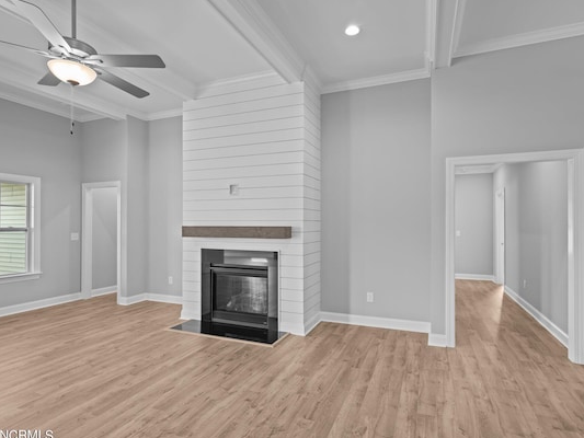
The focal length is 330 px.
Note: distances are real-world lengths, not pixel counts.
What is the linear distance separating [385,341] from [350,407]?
1.44 metres

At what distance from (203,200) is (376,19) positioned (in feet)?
9.70

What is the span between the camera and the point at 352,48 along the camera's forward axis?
3.52 metres

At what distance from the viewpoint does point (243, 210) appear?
4.25 m

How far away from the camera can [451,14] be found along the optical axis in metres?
2.62

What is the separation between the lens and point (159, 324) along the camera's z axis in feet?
14.3

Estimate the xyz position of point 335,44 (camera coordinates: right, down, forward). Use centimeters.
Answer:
(47, -185, 346)

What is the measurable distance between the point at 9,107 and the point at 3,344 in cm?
345

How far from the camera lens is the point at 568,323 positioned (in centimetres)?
321

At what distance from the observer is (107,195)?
21.3ft

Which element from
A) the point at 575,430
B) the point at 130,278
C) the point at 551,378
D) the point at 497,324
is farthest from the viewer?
the point at 130,278

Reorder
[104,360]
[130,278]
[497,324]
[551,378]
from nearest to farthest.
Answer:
[551,378] → [104,360] → [497,324] → [130,278]

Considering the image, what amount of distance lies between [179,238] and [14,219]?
7.91ft

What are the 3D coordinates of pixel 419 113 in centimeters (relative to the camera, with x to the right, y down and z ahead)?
(157, -130, 396)

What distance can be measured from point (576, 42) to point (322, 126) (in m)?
2.75

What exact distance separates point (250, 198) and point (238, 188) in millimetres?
227

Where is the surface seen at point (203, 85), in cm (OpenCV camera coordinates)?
(-119, -180, 449)

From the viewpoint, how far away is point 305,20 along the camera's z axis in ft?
10.1

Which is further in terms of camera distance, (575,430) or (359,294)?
(359,294)

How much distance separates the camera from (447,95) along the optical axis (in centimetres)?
347

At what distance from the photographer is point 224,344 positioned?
143 inches

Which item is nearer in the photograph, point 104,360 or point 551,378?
point 551,378

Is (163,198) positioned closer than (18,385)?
No
